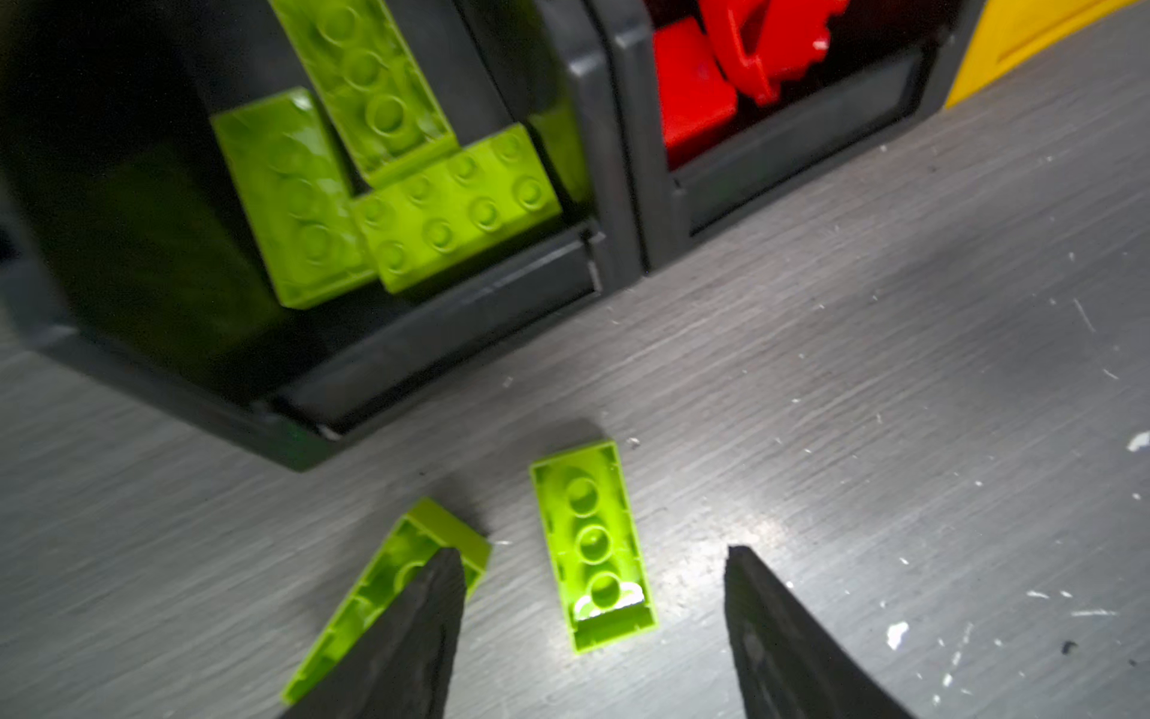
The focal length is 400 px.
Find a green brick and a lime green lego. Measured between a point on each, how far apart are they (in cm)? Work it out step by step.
Green brick: pixel (273, 138), depth ≈ 13.6 cm
Lime green lego: pixel (589, 525), depth ≈ 14.1 cm
Difference across the image ≈ 16.4 cm
Depth difference = 14.1 - 13.6 = 0.5 cm
Total distance = √(difference across the image² + depth difference²) = √(16.4² + 0.5²) = 16.4 cm
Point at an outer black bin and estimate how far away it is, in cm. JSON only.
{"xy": [133, 280], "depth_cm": 9.5}
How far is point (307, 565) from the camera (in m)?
0.144
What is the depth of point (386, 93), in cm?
13.3
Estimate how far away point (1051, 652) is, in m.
0.167
